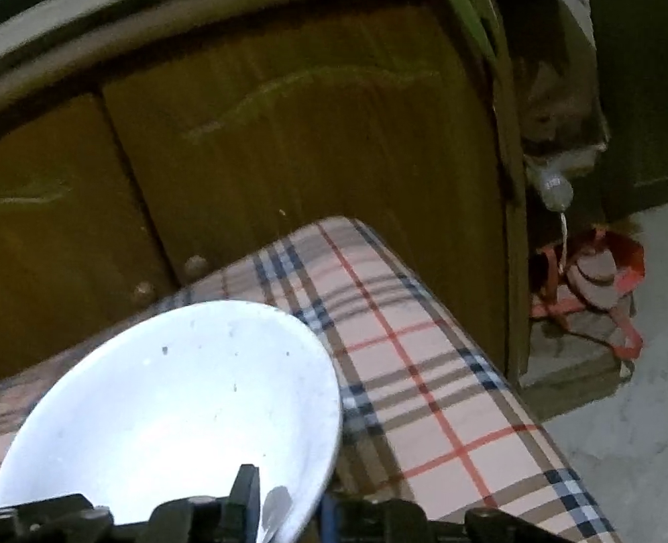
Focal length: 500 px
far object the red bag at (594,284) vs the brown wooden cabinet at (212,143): The red bag
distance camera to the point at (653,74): 1106 millimetres
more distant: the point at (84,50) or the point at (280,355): The point at (84,50)
